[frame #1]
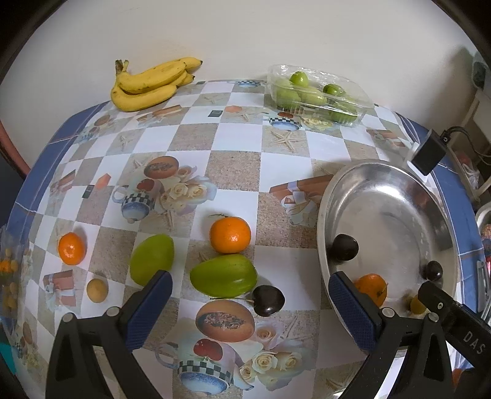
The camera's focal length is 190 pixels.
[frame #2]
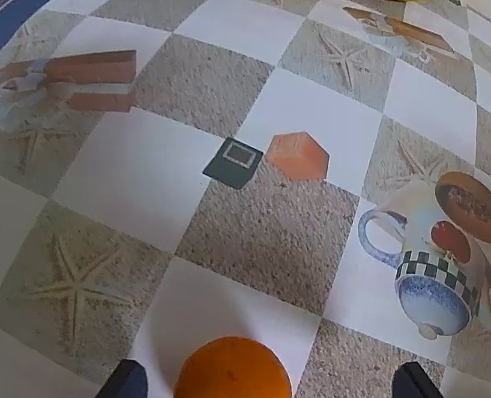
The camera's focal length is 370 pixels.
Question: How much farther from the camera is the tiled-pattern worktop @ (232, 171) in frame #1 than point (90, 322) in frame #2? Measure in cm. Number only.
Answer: 9.0

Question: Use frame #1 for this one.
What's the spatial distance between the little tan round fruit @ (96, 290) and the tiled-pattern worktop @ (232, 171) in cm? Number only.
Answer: 20.7

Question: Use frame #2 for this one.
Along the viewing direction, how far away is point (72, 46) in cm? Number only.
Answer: 19.9

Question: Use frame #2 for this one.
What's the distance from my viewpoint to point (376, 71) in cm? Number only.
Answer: 21.6

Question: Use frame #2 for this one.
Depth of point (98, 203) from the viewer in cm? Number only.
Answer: 15.4

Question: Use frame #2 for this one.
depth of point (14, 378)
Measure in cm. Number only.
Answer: 11.5

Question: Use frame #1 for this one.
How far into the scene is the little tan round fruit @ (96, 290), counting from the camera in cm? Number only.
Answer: 13.5

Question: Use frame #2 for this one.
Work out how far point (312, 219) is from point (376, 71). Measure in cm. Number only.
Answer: 11.9

